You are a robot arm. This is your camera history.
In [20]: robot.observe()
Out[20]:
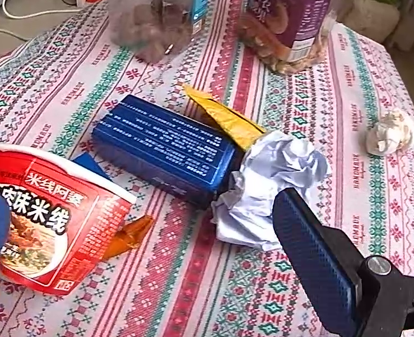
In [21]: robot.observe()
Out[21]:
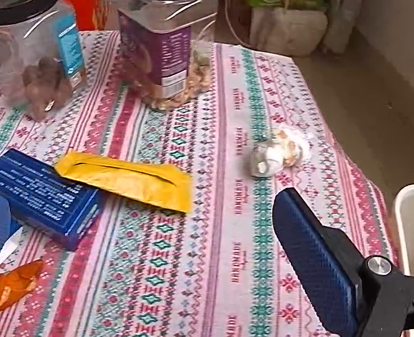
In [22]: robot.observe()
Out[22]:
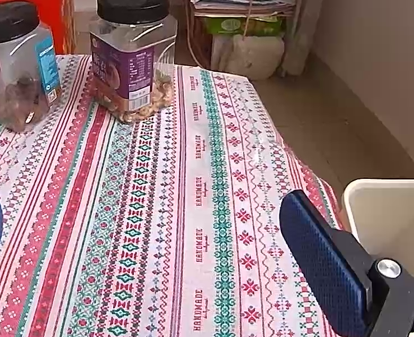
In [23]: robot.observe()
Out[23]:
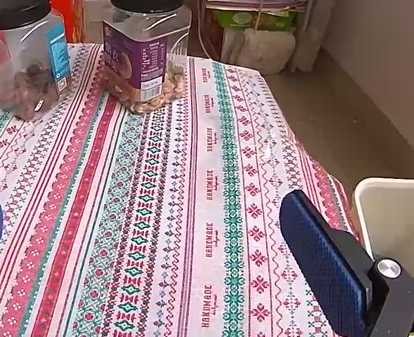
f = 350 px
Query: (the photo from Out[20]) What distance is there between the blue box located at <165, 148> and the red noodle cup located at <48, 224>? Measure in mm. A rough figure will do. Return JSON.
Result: {"answer_mm": 111}
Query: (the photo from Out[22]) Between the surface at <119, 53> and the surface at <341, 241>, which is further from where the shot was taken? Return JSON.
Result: {"answer": "surface at <119, 53>"}
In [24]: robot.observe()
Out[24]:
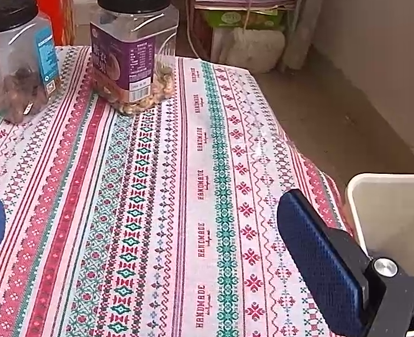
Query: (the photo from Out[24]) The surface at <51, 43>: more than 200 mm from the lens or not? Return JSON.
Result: {"answer": true}
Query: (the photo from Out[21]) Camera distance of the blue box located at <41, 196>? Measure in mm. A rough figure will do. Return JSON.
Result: {"answer_mm": 276}
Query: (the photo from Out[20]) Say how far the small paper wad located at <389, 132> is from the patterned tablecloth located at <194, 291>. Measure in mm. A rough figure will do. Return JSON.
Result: {"answer_mm": 245}
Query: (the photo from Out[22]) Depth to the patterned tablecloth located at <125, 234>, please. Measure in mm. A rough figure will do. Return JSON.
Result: {"answer_mm": 346}
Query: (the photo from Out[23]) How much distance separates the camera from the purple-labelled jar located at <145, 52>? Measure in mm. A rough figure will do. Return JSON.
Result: {"answer_mm": 389}
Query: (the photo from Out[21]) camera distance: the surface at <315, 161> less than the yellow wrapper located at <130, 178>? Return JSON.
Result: {"answer": false}
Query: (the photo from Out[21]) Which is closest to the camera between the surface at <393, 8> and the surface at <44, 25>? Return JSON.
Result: {"answer": "surface at <44, 25>"}
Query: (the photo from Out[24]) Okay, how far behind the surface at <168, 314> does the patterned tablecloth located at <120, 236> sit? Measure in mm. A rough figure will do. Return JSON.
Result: {"answer_mm": 47}
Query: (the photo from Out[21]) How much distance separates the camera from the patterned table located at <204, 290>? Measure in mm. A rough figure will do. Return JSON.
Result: {"answer_mm": 284}
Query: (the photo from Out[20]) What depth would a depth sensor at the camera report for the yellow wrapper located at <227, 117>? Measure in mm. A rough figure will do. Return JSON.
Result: {"answer_mm": 289}
